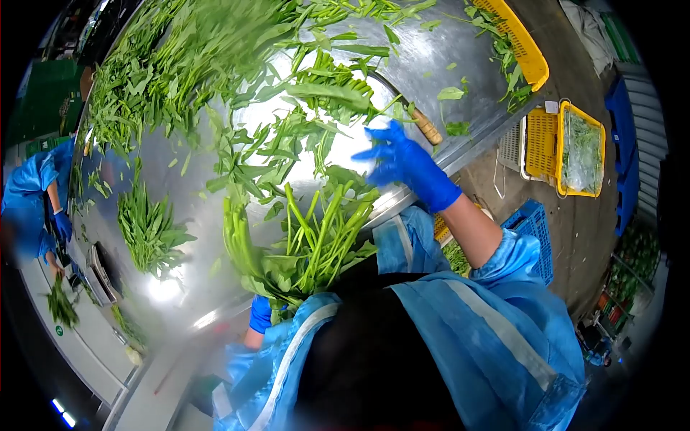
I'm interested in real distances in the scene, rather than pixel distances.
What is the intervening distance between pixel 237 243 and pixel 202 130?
374mm

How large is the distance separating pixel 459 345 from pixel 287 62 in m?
0.531

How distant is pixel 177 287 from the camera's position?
585mm

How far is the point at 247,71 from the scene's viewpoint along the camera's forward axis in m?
0.384

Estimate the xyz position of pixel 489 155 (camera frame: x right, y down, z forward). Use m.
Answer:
(1.007, -0.367, 1.184)

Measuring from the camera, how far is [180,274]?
57.1cm

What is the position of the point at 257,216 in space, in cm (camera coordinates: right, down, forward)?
(-18.3, 1.4, 48.9)

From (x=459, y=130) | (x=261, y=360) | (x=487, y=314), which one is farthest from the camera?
(x=459, y=130)

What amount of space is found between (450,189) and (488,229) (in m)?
0.084

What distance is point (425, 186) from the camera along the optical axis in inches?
10.89

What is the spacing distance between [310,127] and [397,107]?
18.0 centimetres

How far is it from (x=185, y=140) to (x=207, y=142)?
0.072 m

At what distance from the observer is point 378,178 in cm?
33.4

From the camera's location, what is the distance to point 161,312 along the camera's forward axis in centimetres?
63.9

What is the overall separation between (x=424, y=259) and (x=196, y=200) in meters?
0.542

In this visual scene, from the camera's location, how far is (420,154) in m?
0.270

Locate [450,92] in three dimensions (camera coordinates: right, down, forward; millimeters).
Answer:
(245, -257, 385)

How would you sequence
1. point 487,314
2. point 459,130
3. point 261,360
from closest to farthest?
point 487,314 → point 261,360 → point 459,130

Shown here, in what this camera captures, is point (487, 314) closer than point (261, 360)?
Yes

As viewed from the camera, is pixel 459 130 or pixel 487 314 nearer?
pixel 487 314

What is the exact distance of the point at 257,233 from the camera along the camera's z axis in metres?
0.505

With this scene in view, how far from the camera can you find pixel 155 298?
0.639 meters
